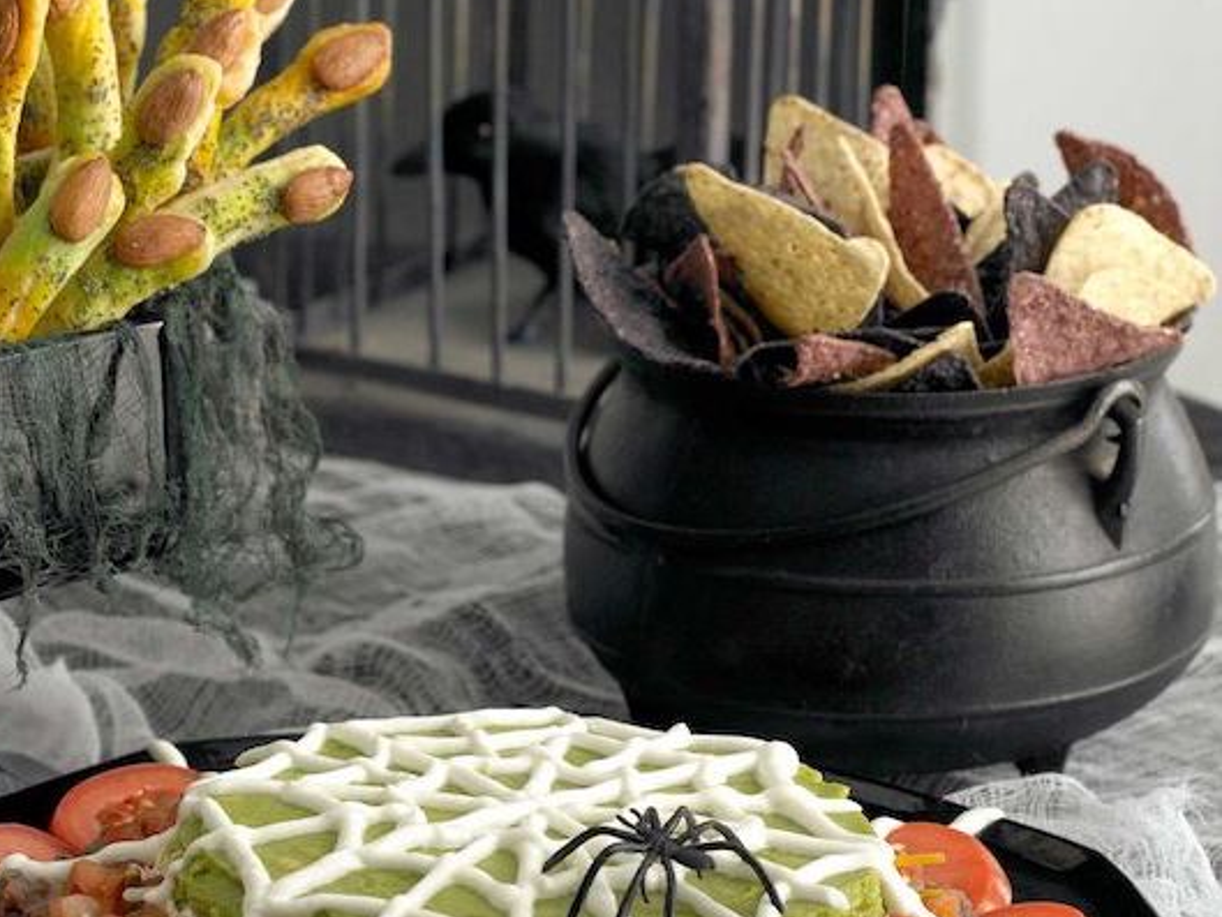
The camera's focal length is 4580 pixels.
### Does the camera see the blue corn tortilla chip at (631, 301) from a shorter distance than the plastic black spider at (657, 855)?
no

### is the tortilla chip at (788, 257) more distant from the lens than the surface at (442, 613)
no

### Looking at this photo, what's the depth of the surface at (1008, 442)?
1.24 meters

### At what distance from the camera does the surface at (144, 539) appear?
1.21 meters

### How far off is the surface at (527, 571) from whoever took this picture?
1.48 meters

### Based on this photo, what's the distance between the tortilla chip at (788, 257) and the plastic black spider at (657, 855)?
0.25 meters

